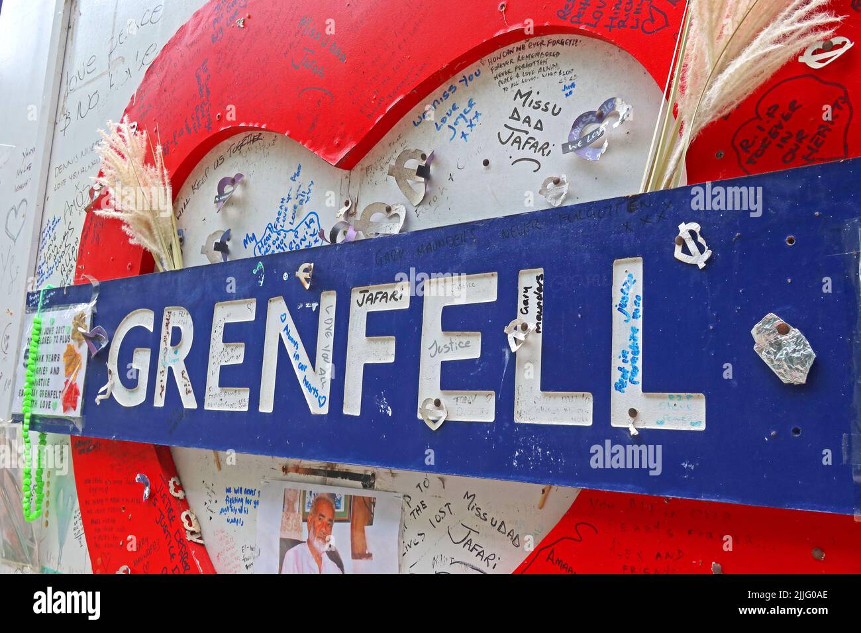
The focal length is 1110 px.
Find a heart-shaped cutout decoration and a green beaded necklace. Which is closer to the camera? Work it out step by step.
Heart-shaped cutout decoration: pixel (825, 51), depth ≈ 124.0 cm
Green beaded necklace: pixel (26, 423), depth ≈ 209.3 cm
Depths: 124.0 < 209.3
Closer to the camera: heart-shaped cutout decoration
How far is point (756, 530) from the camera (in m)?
1.249
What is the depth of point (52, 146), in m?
2.465
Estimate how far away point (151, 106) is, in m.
2.082
